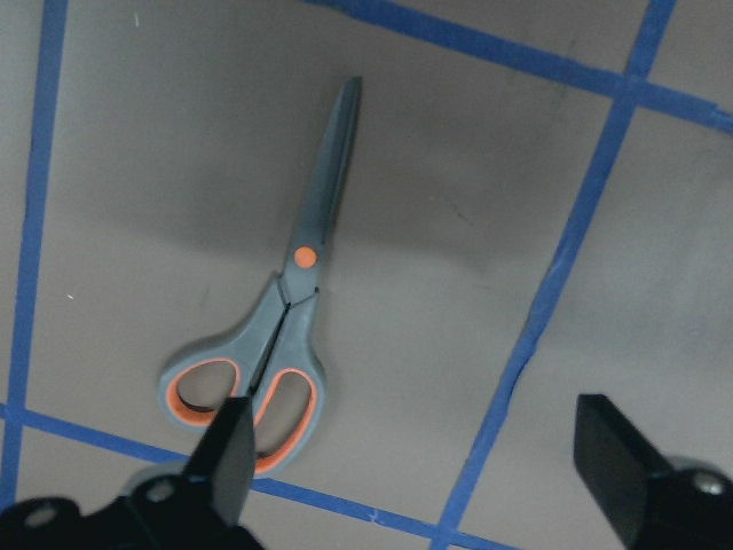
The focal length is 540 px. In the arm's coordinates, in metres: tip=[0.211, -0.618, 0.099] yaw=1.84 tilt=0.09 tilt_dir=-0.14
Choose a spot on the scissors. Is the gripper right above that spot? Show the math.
Scissors: pixel (268, 348)
Where the gripper would land: (412, 297)
Error right in the image ≈ -0.068 m
Error up in the image ≈ -0.023 m
Image right, in the arm's axes = (cos(yaw), sin(yaw)) = (cos(1.84), sin(1.84)) = (-0.266, 0.964)
Image up, in the arm's axes = (-sin(yaw), cos(yaw)) = (-0.964, -0.266)
Move = error right · image right + error up · image up = -0.068 · (-0.266, 0.964) + (-0.023) · (-0.964, -0.266) = (0.040, -0.059) m
Goal = tip + move = (0.211, -0.618) + (0.040, -0.059) = (0.251, -0.677) m
Length of the move = √(0.040² + (-0.059)²) = 0.071 m
Lined up (within 0.02 m)? 0.071 ≥ 0.02, so no
